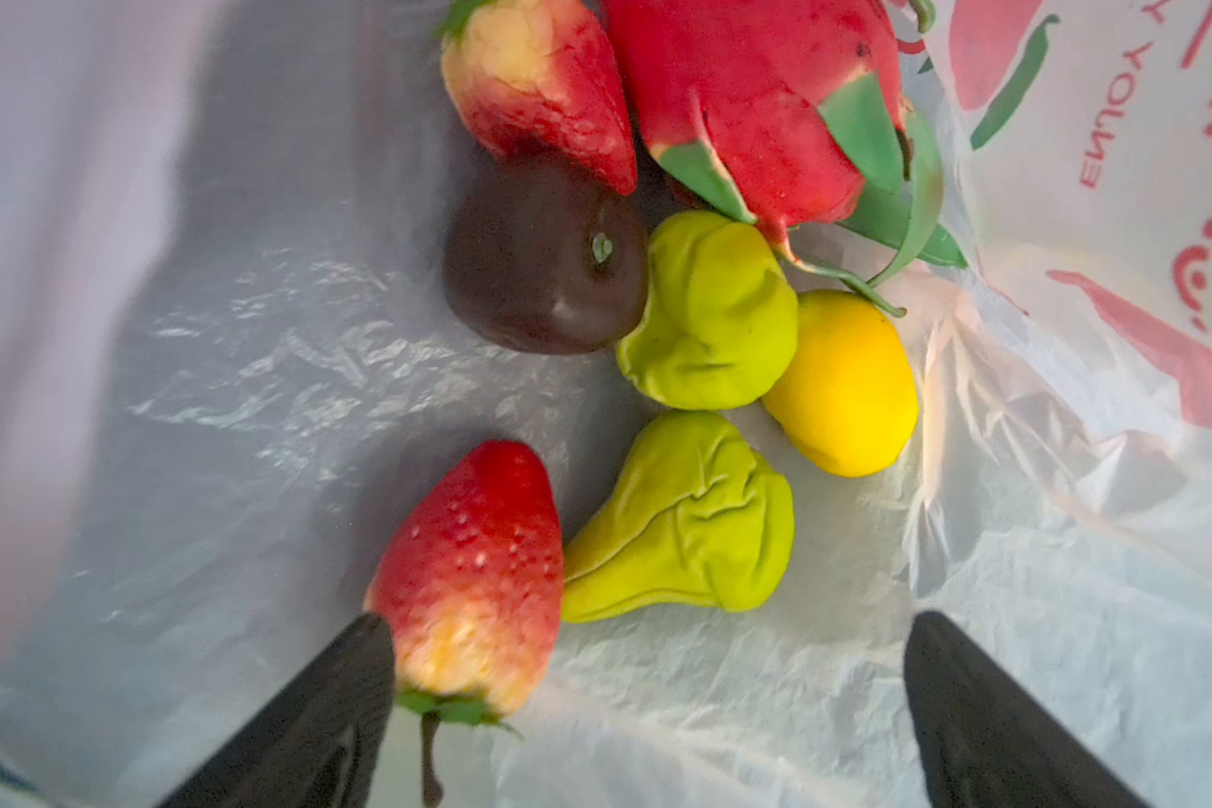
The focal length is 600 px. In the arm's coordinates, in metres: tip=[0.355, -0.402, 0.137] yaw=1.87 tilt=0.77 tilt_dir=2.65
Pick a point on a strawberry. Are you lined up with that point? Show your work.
Strawberry: at (463, 593)
Going straight down, the gripper lands at: (471, 535)
Gap right in the picture: about -0.004 m
Gap up in the picture: about -0.011 m
Picture right, in the arm's axes = (cos(yaw), sin(yaw)) = (cos(1.87), sin(1.87)) = (-0.295, 0.956)
Picture up, in the arm's axes = (-sin(yaw), cos(yaw)) = (-0.956, -0.295)
Move = gap right * picture right + gap up * picture up = -0.004 * (-0.295, 0.956) + (-0.011) * (-0.956, -0.295) = (0.012, -0.001) m
New position = tip + move = (0.355, -0.402) + (0.012, -0.001) = (0.367, -0.403) m
Length of the move = sqrt(0.012^2 + (-0.001)^2) = 0.012 m
Lined up (within 0.02 m)? 0.012 < 0.02, so yes
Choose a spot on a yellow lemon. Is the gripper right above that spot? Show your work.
Yellow lemon: at (845, 400)
Going straight down, the gripper lands at: (471, 535)
Gap right in the picture: about 0.144 m
Gap up in the picture: about 0.027 m
Picture right, in the arm's axes = (cos(yaw), sin(yaw)) = (cos(1.87), sin(1.87)) = (-0.295, 0.956)
Picture up, in the arm's axes = (-sin(yaw), cos(yaw)) = (-0.956, -0.295)
Move = gap right * picture right + gap up * picture up = 0.144 * (-0.295, 0.956) + 0.027 * (-0.956, -0.295) = (-0.068, 0.130) m
New position = tip + move = (0.355, -0.402) + (-0.068, 0.130) = (0.287, -0.272) m
Length of the move = sqrt((-0.068)^2 + 0.130^2) = 0.147 m
Lined up (within 0.02 m)? 0.147 >= 0.02, so no
